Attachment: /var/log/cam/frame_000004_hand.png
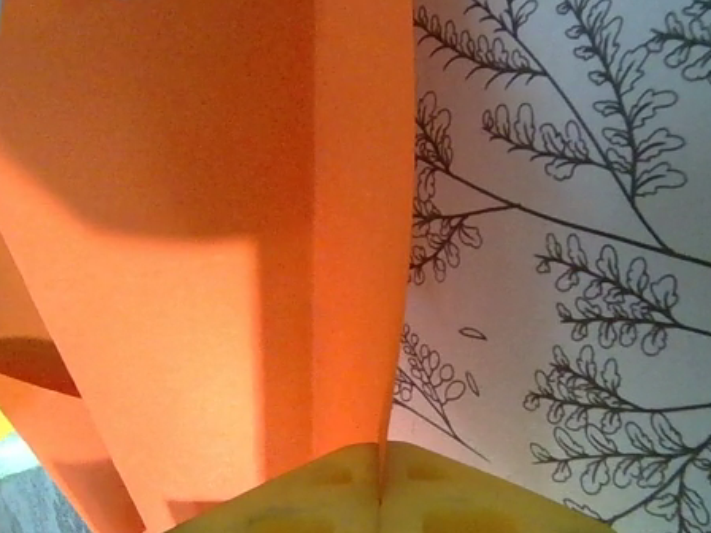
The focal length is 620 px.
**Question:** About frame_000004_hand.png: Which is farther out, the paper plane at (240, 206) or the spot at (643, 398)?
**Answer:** That would be the paper plane at (240, 206).

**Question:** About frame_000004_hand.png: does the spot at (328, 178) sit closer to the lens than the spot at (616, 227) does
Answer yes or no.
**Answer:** no

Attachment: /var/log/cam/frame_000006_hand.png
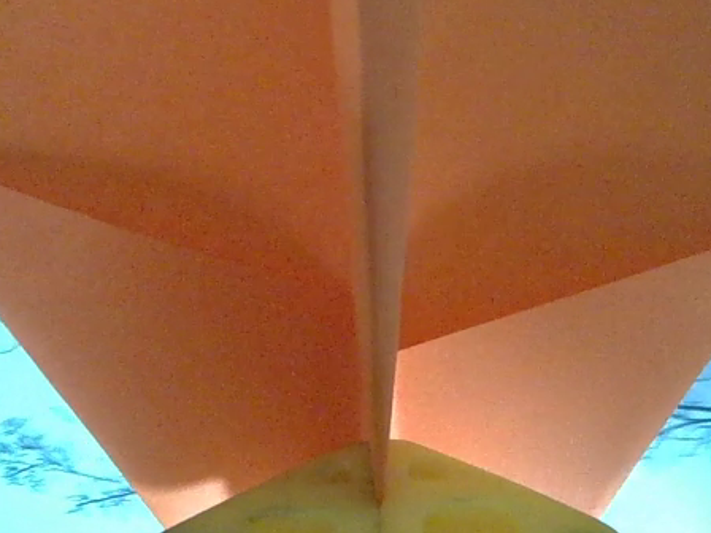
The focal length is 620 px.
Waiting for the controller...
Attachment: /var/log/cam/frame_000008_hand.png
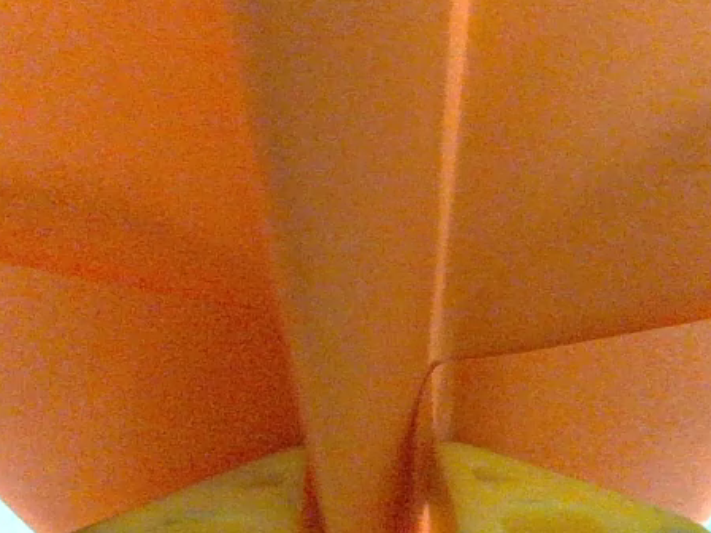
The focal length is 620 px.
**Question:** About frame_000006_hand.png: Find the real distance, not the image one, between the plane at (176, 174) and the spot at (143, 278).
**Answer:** Estimated: 0.5 inches.

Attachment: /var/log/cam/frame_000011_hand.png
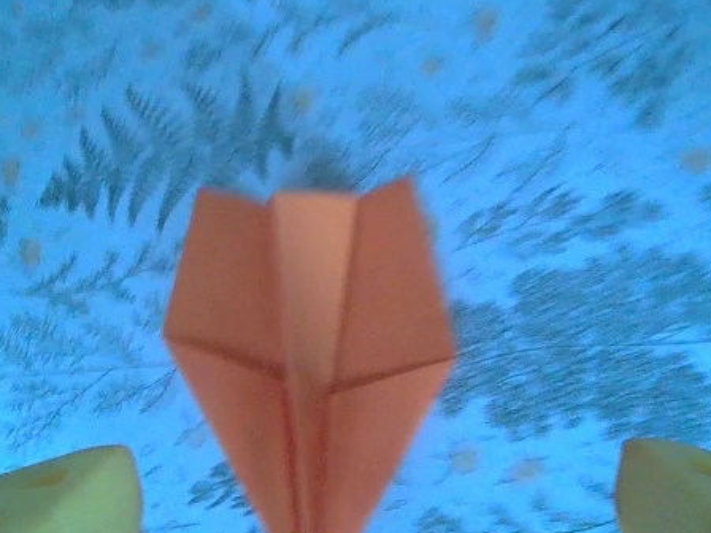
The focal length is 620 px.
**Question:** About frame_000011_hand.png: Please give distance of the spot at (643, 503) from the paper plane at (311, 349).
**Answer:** 8.9 inches

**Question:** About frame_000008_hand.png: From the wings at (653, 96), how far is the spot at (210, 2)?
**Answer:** Around 1.9 inches.

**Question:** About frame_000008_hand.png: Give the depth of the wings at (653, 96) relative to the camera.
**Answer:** Depth: 2.6 inches.

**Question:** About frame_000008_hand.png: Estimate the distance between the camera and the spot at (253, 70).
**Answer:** The camera is 2.5 inches from the spot at (253, 70).

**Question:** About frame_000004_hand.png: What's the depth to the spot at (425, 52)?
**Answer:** Looks like 3.6 inches.

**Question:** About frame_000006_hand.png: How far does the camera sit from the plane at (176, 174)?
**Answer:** Roughly 2.7 inches from the viewpoint.

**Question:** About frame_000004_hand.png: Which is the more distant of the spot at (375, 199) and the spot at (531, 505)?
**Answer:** It would be the spot at (375, 199).

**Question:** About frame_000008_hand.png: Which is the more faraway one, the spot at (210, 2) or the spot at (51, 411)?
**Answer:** The spot at (51, 411) is further away.

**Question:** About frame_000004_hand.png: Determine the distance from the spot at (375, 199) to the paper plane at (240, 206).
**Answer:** They're about 1.0 inches apart.

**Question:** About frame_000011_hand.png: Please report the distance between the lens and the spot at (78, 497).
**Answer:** Around 3.1 inches.

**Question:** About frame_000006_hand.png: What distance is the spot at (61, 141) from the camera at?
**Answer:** The spot at (61, 141) sits about 2.6 inches away.

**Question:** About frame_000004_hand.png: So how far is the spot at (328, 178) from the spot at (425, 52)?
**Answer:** About 1.0 inches.

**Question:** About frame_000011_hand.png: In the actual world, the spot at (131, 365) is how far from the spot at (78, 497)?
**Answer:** Around 10.7 inches.

